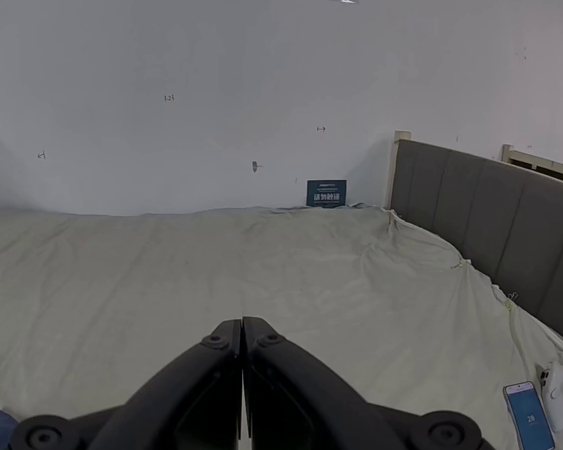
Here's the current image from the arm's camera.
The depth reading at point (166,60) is 90.2 centimetres.
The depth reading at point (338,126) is 111.5 centimetres.
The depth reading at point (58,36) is 75.2 centimetres.
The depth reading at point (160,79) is 92.8 centimetres.
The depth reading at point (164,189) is 109.0 centimetres.
